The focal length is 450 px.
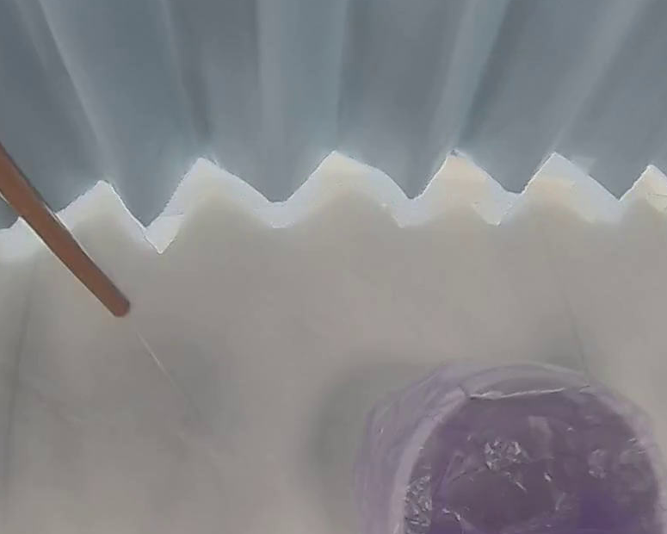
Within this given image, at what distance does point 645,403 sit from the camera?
544 mm

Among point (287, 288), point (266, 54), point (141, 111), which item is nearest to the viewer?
point (266, 54)

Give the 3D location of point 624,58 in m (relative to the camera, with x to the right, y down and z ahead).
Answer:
(0.417, -0.323, 0.566)

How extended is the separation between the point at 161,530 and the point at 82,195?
1.629ft

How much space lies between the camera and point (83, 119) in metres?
0.47

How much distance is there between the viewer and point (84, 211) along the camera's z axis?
669 mm

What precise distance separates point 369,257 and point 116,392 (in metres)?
0.39

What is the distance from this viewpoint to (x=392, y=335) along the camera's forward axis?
0.58 metres

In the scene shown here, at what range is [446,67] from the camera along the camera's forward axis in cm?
48.5

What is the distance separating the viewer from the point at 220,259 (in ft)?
2.08

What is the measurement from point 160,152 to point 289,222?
0.683 ft

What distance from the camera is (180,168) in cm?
65.2

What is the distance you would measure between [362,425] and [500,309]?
262 millimetres

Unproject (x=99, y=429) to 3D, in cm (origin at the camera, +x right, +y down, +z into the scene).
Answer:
(-29.5, 19.1, 49.6)

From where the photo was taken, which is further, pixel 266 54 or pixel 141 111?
pixel 141 111

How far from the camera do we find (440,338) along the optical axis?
0.58m

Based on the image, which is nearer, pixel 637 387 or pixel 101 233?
pixel 637 387

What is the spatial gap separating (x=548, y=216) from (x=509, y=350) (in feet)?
0.90

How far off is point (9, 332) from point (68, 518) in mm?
280

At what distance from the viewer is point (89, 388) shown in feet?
1.72

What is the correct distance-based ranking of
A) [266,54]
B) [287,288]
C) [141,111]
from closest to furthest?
[266,54] < [141,111] < [287,288]

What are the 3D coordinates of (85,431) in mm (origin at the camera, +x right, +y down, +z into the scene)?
(-314, 193, 494)

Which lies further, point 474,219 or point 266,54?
point 474,219
